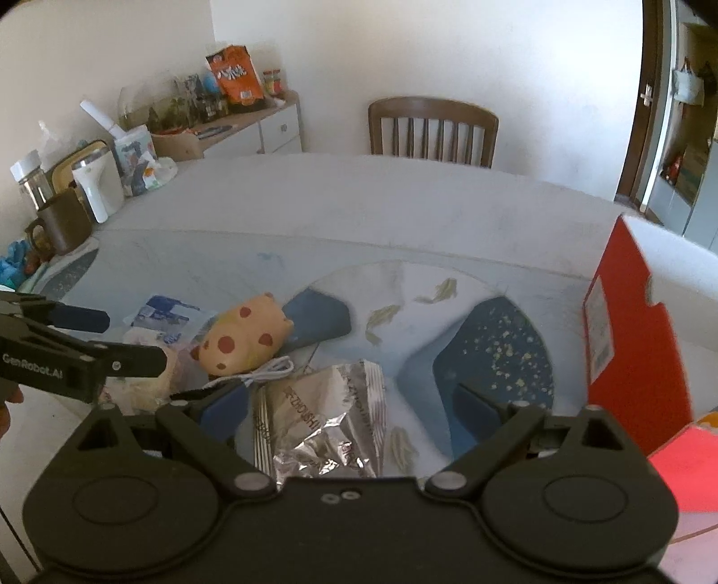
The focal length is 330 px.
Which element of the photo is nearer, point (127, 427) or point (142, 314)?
point (127, 427)

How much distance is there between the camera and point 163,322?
0.928 feet

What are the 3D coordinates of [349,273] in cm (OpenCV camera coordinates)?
(-0.2, -3.5, 34.2)

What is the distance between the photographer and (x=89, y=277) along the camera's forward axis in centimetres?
38.1

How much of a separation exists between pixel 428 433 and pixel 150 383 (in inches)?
7.96

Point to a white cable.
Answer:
(265, 372)

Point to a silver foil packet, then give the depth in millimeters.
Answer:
(322, 413), 183 millimeters

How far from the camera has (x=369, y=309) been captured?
30.3 cm

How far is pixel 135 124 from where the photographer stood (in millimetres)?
697

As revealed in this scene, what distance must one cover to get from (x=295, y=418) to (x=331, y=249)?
22.8 centimetres

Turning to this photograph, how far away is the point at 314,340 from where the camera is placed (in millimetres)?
279

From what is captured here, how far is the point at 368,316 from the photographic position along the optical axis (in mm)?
296

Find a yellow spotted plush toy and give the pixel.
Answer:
(245, 339)

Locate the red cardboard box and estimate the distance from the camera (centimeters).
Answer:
(637, 315), 16.5 centimeters

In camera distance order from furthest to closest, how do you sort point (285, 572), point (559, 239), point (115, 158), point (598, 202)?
point (115, 158) > point (598, 202) > point (559, 239) > point (285, 572)

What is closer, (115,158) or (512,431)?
(512,431)

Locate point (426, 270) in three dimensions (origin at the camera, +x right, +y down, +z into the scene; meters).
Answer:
(0.077, -0.038, 0.339)

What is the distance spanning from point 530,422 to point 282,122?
1214 millimetres

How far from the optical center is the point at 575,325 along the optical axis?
27.2 cm

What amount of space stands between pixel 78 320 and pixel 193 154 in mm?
664

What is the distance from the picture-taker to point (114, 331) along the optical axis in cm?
29.9
